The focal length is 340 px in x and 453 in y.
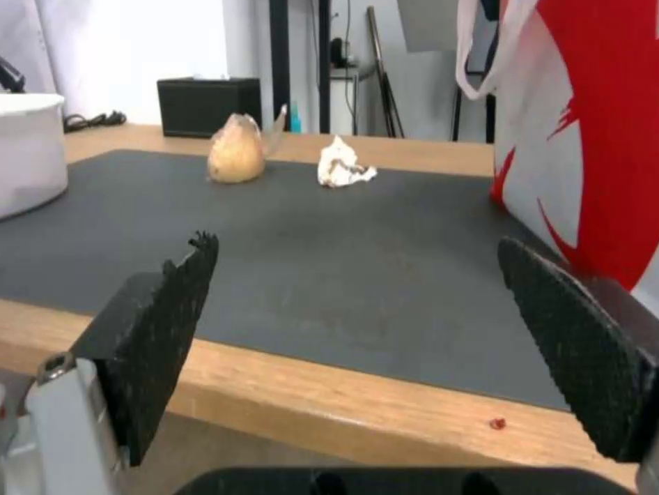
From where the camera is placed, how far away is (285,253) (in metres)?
0.354

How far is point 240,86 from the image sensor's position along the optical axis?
2.429ft

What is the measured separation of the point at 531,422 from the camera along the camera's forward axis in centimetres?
19.8

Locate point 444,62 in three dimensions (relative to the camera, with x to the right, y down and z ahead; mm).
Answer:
(906, -1092, 2666)

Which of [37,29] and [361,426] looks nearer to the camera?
[361,426]

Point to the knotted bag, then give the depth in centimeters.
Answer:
[236,157], 50.1 centimeters

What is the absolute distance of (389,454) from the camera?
19.6 cm

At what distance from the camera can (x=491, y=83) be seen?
290 millimetres

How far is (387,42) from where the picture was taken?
2739 millimetres

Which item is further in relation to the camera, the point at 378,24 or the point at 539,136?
the point at 378,24

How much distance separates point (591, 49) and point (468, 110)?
266.5 centimetres

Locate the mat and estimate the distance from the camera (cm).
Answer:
(332,261), 34.3 cm

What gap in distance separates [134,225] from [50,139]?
143 mm

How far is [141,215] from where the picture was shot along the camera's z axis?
0.437 metres

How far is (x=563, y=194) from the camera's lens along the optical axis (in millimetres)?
268

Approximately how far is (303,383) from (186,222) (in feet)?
0.863

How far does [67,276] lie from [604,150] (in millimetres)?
453

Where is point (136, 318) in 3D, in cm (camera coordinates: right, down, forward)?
(-4.6, 1.3, 8.2)

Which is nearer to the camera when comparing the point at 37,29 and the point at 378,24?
the point at 37,29
